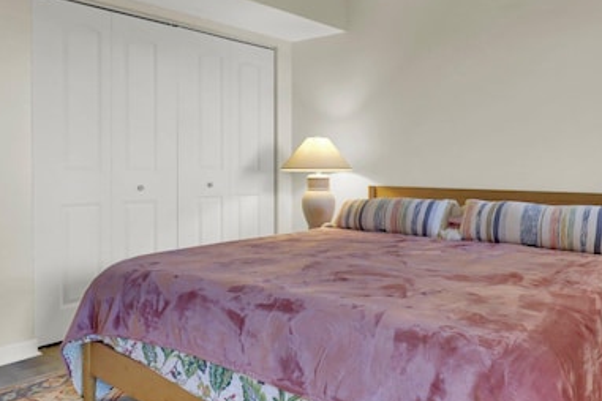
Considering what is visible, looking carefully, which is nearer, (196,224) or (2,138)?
(2,138)

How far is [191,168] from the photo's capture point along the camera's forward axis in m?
4.02

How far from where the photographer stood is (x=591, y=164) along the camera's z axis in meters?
2.95

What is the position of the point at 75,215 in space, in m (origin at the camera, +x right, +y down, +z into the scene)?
(-1.36, 0.09, 3.44)

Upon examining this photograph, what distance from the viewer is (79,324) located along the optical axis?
2395mm

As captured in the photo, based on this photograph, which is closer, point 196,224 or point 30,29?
point 30,29

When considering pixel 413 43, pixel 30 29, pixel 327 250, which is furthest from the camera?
pixel 413 43

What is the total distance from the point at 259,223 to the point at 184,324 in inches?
104

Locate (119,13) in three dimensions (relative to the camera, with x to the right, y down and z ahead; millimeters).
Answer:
(-1145, -1202, 3565)

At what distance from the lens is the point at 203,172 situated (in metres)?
4.09

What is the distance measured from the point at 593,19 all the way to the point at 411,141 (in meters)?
1.42

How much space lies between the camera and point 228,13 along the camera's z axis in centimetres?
382

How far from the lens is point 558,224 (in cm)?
260

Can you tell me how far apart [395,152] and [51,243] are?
91.7 inches

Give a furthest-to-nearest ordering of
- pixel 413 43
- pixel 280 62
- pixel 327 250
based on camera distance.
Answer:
pixel 280 62
pixel 413 43
pixel 327 250

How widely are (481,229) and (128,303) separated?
1.84 metres

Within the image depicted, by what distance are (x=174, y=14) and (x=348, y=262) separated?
2455 millimetres

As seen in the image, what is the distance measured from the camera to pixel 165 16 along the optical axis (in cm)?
379

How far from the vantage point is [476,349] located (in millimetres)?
1219

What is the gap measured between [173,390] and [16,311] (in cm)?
162

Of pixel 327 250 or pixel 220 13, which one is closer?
pixel 327 250

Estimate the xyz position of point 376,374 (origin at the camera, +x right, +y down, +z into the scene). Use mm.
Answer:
(194, 439, 1337)

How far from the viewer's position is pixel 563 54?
10.0ft
